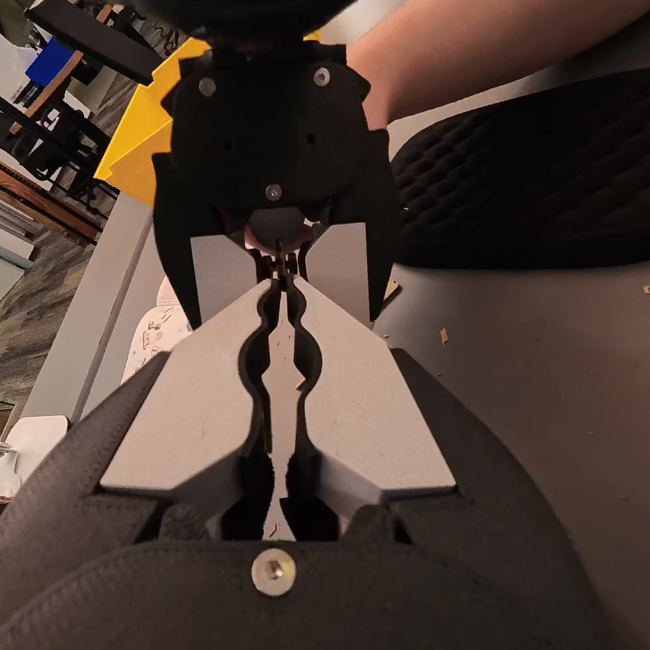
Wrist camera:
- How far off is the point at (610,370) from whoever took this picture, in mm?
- 190 millimetres
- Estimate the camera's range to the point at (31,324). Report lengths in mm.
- 2745 millimetres
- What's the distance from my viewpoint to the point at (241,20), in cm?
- 6.2 centimetres
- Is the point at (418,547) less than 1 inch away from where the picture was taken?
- no
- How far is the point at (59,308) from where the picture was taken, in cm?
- 254.5 centimetres
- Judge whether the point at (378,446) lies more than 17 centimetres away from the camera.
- no
